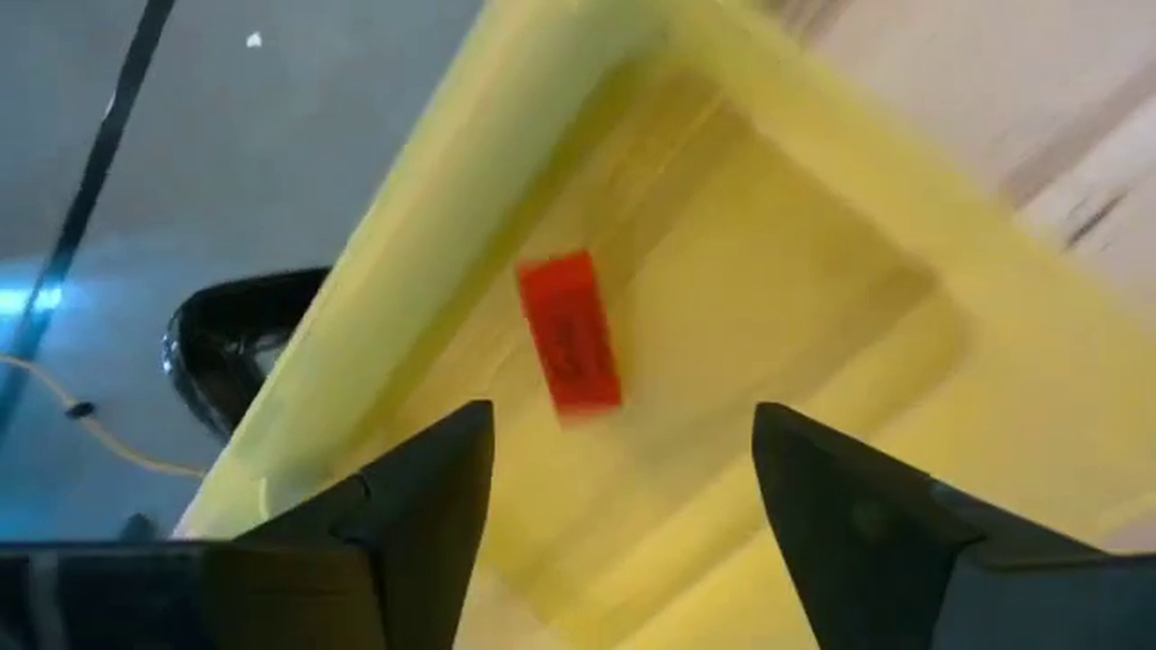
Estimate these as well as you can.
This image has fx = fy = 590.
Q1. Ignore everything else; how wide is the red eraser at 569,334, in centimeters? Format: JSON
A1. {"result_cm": 2.0}

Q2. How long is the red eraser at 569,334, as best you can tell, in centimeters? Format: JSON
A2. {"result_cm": 4.6}

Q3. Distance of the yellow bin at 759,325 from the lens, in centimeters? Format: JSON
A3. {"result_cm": 15.5}

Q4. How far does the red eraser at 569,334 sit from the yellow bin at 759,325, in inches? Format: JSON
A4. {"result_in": 2.0}

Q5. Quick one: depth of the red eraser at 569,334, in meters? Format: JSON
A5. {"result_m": 0.164}

